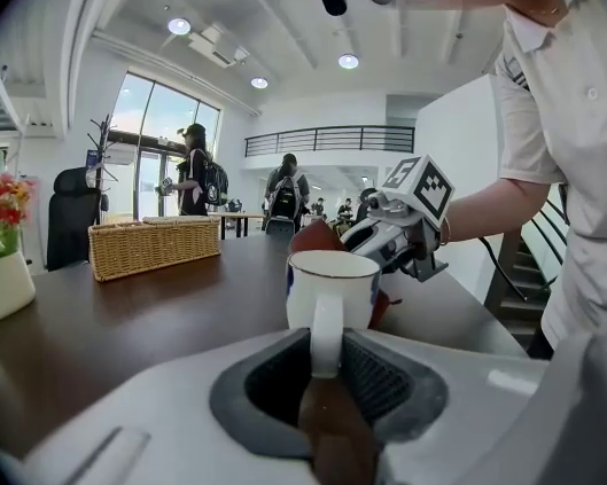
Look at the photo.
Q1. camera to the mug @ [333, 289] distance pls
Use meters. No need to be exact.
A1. 0.12 meters

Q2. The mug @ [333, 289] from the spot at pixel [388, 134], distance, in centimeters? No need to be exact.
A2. 545 centimeters

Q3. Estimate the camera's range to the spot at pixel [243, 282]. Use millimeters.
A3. 313 millimeters

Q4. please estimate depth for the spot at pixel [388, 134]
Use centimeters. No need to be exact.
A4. 400 centimeters

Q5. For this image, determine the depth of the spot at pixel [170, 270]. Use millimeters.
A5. 325 millimeters

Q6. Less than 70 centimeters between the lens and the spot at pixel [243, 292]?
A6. yes

